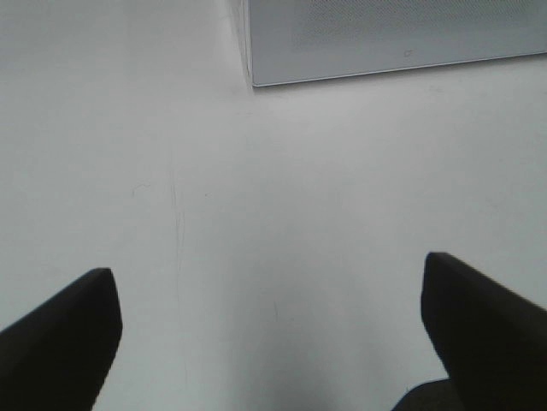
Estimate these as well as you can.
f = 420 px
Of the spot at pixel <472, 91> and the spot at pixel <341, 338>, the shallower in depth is the spot at pixel <341, 338>.
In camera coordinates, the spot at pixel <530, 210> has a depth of 417mm.
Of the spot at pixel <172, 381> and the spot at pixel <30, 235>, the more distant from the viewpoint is the spot at pixel <30, 235>.
